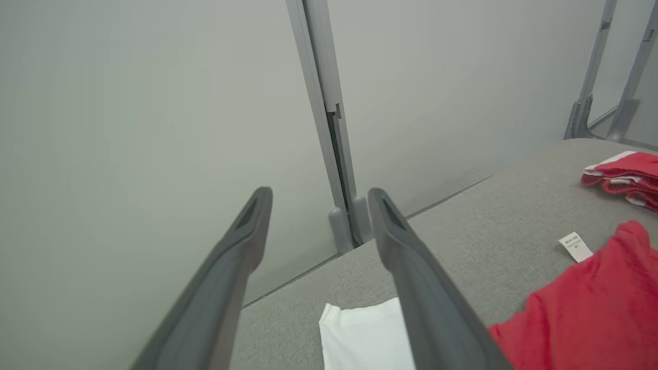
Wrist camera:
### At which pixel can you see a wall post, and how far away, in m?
(329,128), 0.571 meters

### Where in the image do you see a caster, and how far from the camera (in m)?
This photo doesn't show any caster.

